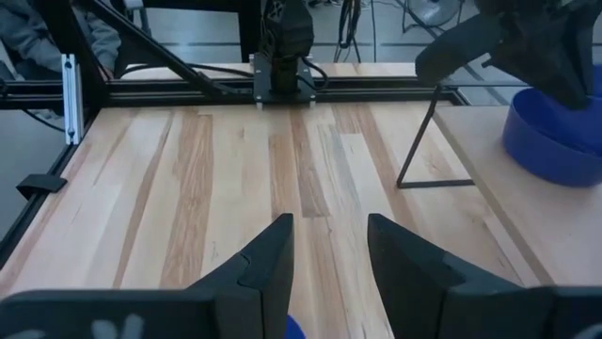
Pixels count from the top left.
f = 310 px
Am I, at my fingertips, closer than 34 cm to the blue bowl at (550, 139)? Reply YES or NO.
Answer:
YES
